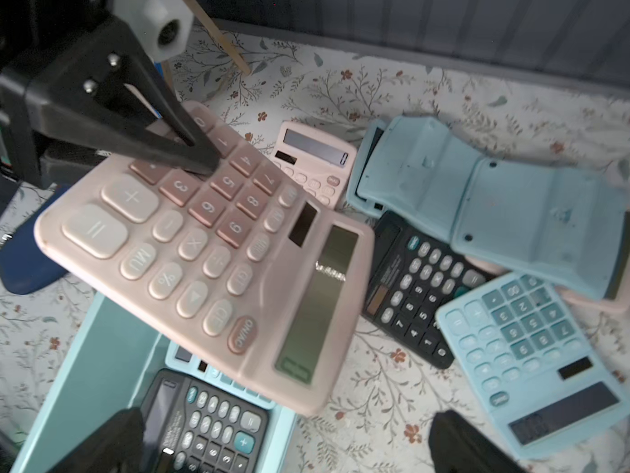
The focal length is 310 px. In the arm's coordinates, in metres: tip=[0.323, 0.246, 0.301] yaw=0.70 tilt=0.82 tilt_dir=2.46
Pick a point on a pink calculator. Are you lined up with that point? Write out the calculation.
Pink calculator: pixel (225, 258)
Going straight down, the gripper lands at: (314, 406)
Error right in the picture ~ -0.043 m
Error up in the picture ~ 0.066 m
Picture right, in the arm's axes = (cos(yaw), sin(yaw)) = (cos(0.70), sin(0.70)) = (0.765, 0.644)
Picture up, in the arm's axes = (-sin(yaw), cos(yaw)) = (-0.644, 0.765)
Move = error right * picture right + error up * picture up = -0.043 * (0.765, 0.644) + 0.066 * (-0.644, 0.765) = (-0.075, 0.023) m
Goal = tip + move = (0.323, 0.246) + (-0.075, 0.023) = (0.248, 0.269) m
Distance to move = sqrt((-0.075)**2 + 0.023**2) = 0.078 m
Lined up (within 0.02 m)? 0.078 >= 0.02, so no
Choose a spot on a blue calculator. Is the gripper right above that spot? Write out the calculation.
Blue calculator: pixel (552, 397)
Going straight down, the gripper lands at: (314, 406)
Error right in the picture ~ 0.207 m
Error up in the picture ~ -0.009 m, ignoring height (the point only appears above the landing spot because of the viewpoint)
Picture right, in the arm's axes = (cos(yaw), sin(yaw)) = (cos(0.70), sin(0.70)) = (0.765, 0.644)
Picture up, in the arm's axes = (-sin(yaw), cos(yaw)) = (-0.644, 0.765)
Move = error right * picture right + error up * picture up = 0.207 * (0.765, 0.644) + (-0.009) * (-0.644, 0.765) = (0.164, 0.126) m
Goal = tip + move = (0.323, 0.246) + (0.164, 0.126) = (0.487, 0.372) m
Distance to move = sqrt(0.164**2 + 0.126**2) = 0.207 m
Lined up (within 0.02 m)? 0.207 >= 0.02, so no
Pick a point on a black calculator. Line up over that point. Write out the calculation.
Black calculator: pixel (204, 433)
Going straight down, the gripper lands at: (314, 406)
Error right in the picture ~ -0.157 m
Error up in the picture ~ -0.051 m
Picture right, in the arm's axes = (cos(yaw), sin(yaw)) = (cos(0.70), sin(0.70)) = (0.765, 0.644)
Picture up, in the arm's axes = (-sin(yaw), cos(yaw)) = (-0.644, 0.765)
Move = error right * picture right + error up * picture up = -0.157 * (0.765, 0.644) + (-0.051) * (-0.644, 0.765) = (-0.087, -0.140) m
Goal = tip + move = (0.323, 0.246) + (-0.087, -0.140) = (0.236, 0.106) m
Distance to move = sqrt((-0.087)**2 + (-0.140)**2) = 0.165 m
Lined up to begin with (within 0.02 m)? 0.165 >= 0.02, so no
